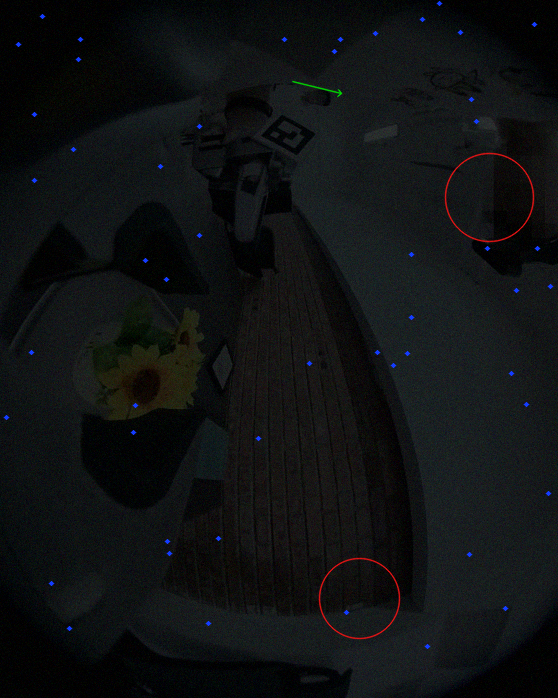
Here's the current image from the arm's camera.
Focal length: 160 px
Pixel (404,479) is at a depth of 16.8 in.
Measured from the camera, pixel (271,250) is 35.9 in away.
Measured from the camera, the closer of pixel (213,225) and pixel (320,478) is pixel (320,478).
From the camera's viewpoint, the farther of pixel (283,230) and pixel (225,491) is pixel (283,230).
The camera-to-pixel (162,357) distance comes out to 5.7 in.
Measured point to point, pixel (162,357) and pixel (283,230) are 94.1 in apart.
